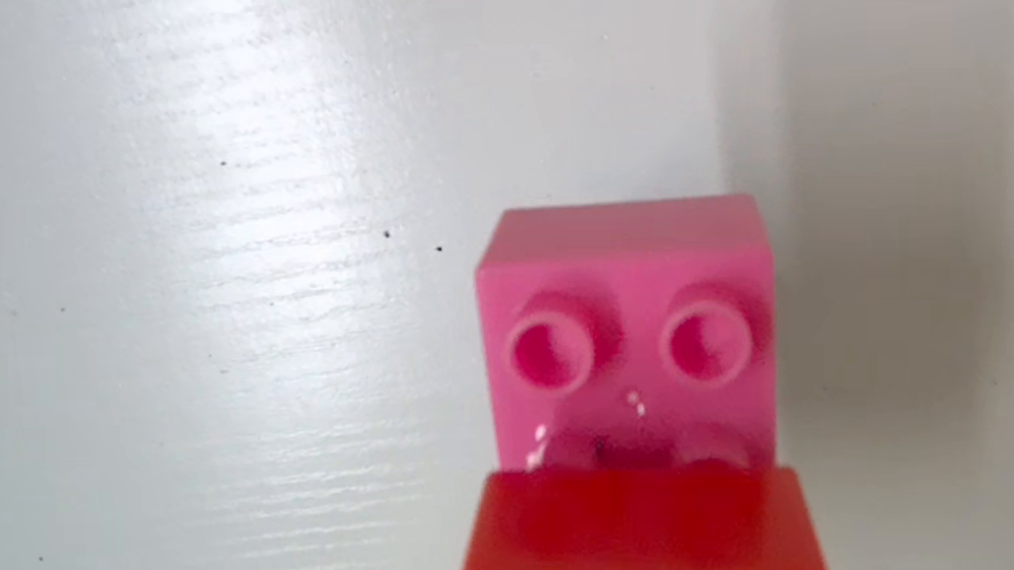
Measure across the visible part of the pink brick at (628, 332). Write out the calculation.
Real size ~ 2.8 cm
Opposite edges: (483, 335), (774, 330)
Apparent size = sqrt((774 - 483)**2 + (335 - 330)**2) = 291 px
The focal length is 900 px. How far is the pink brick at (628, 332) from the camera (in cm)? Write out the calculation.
Depth = focal length * real size / apparent size = 900 * 2.8 / 291 = 8.7 cm
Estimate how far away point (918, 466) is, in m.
0.216
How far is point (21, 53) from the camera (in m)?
0.177
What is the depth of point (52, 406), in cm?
20.6
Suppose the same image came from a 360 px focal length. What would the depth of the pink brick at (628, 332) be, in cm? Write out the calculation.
Depth = focal length * real size / apparent size = 360 * 2.8 / 291 = 3.5 cm
